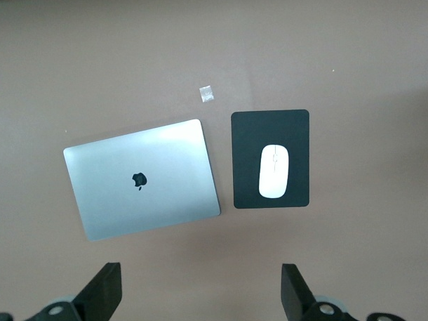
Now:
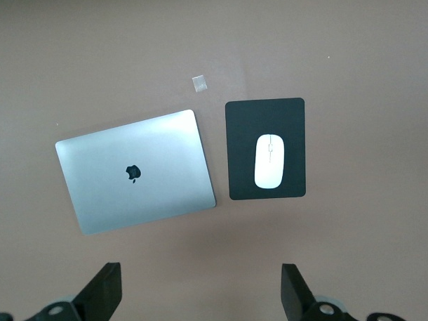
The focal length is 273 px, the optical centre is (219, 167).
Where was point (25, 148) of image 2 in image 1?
[34, 154]
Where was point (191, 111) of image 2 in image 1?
[197, 120]
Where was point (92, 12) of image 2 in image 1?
[103, 23]
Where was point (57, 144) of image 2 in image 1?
[65, 150]
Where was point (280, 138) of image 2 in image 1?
[284, 148]
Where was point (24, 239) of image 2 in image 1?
[30, 244]
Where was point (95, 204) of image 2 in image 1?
[100, 210]
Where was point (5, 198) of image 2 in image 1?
[12, 202]
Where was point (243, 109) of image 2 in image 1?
[248, 119]
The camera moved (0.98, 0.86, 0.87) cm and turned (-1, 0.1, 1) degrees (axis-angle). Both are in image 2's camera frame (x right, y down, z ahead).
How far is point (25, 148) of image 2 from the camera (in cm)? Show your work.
Same point in image 1: (34, 154)
Lens distortion: small
Corrected for the turn = (34, 154) rotated by (1, -0.1, -1) degrees = (33, 152)
Shift in x = 33 - 25 = 8 px, too small to triangulate
Depth by eye: about 58.3 cm
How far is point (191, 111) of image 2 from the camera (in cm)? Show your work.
Same point in image 1: (197, 120)
Lens distortion: small
Corrected for the turn = (197, 120) rotated by (1, -0.1, -1) degrees = (196, 115)
Shift in x = 196 - 191 = 5 px, too small to triangulate
Depth by eye: about 55.2 cm
